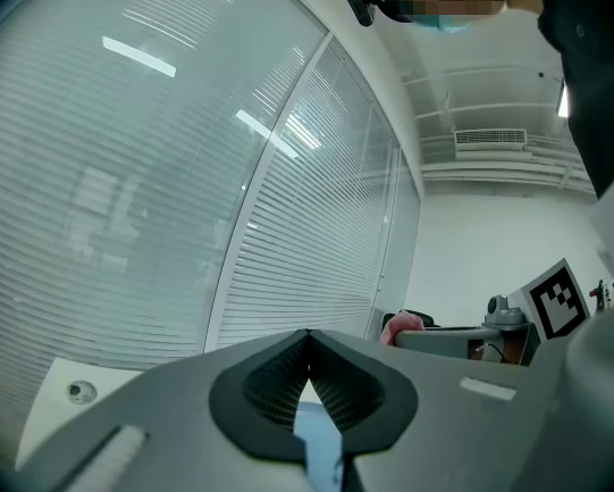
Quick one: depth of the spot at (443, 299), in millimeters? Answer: That's 1706 mm.
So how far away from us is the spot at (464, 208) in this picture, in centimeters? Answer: Around 179.1 cm.
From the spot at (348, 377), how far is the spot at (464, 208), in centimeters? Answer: Approximately 277.8 cm.
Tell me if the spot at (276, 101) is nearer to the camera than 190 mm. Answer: no
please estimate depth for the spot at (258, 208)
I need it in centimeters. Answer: That's 48.4 cm.
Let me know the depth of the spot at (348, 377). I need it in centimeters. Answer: Roughly 6.3 cm from the viewpoint.
